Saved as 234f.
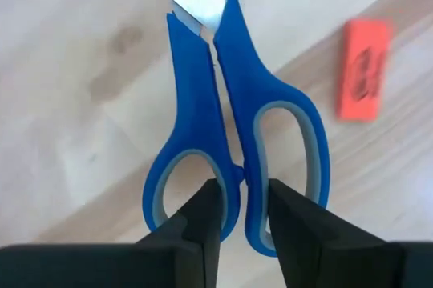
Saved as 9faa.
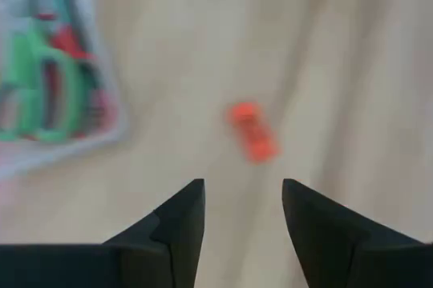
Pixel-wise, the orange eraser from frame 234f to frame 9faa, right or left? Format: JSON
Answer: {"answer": "left"}
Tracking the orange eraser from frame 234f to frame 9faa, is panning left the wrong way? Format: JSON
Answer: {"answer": "no"}
